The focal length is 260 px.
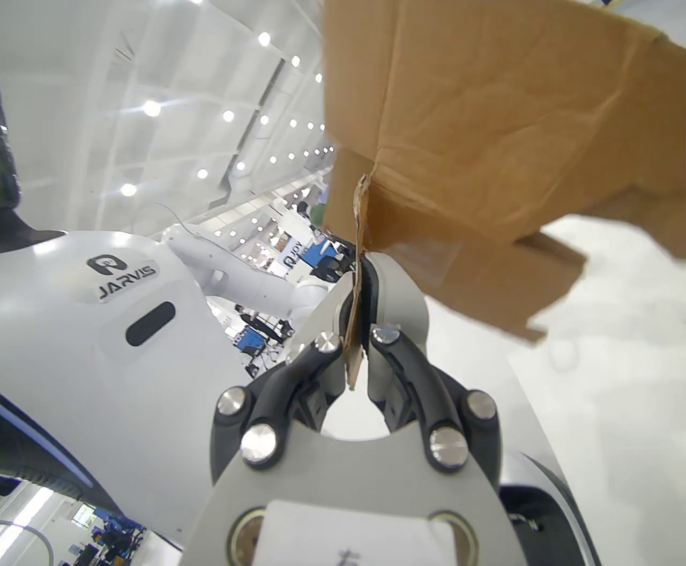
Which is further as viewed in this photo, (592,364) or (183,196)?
(183,196)

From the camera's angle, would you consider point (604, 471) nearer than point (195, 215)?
Yes

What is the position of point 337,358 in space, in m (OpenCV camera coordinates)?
(-0.004, 0.028, 0.082)

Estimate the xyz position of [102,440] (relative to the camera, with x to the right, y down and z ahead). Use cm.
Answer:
(-22.9, 15.9, 21.5)

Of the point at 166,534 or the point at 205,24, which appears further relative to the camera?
the point at 205,24

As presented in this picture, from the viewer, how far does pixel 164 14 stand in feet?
9.90

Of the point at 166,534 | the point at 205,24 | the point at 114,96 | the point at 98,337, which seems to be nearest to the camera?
the point at 98,337

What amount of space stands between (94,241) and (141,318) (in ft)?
0.34

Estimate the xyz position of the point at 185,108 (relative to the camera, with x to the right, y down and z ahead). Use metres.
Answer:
(-2.808, -2.753, 4.229)

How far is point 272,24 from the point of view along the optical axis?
4317 mm

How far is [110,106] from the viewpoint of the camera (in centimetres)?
326.0

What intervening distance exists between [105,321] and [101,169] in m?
5.28

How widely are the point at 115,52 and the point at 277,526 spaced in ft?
16.13

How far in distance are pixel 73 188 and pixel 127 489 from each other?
17.463 feet

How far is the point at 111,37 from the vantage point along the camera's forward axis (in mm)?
2721

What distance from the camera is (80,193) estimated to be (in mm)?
3675

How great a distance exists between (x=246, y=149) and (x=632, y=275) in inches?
278.92

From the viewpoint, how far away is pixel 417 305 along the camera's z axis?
0.10 metres

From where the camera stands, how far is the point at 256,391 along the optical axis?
76 mm

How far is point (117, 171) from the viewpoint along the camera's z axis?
3.96 meters

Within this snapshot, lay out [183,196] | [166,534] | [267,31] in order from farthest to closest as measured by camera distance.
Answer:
1. [183,196]
2. [267,31]
3. [166,534]

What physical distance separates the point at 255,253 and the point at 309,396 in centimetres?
690.9

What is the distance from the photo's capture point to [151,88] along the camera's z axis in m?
3.57
